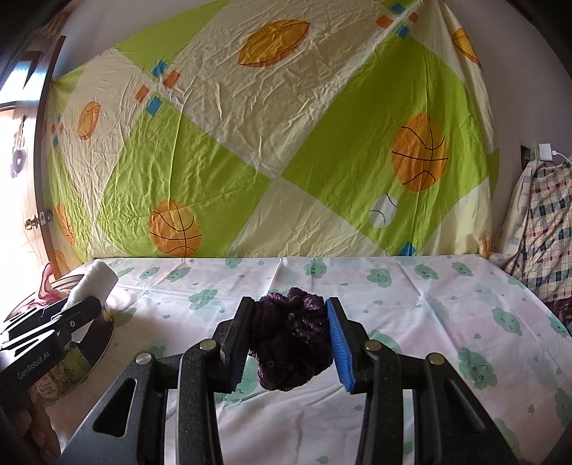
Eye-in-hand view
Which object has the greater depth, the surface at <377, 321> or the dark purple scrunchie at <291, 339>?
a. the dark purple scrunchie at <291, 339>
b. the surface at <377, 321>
b.
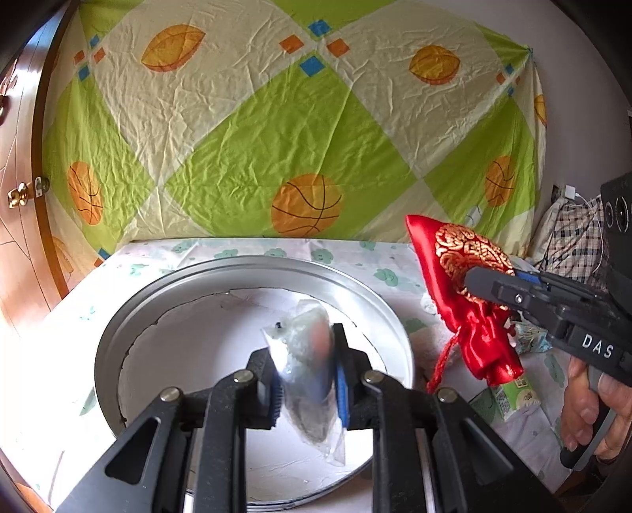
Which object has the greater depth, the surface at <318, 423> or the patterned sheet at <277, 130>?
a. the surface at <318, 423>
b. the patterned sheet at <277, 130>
b.
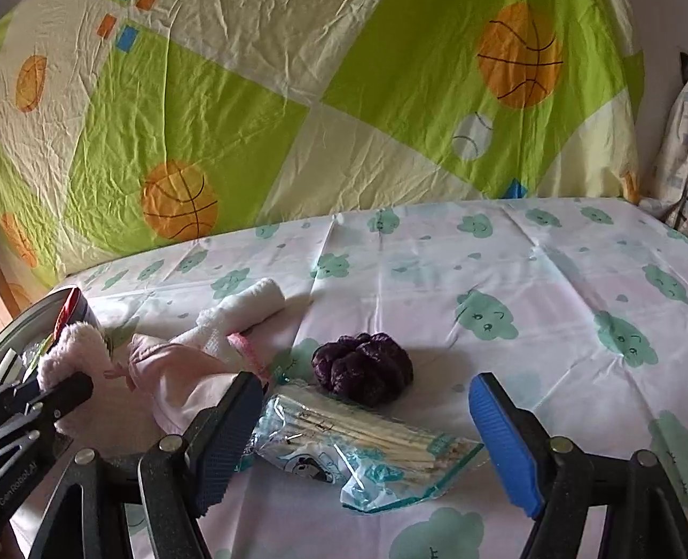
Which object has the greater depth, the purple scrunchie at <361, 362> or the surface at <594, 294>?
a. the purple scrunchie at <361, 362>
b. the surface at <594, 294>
b.
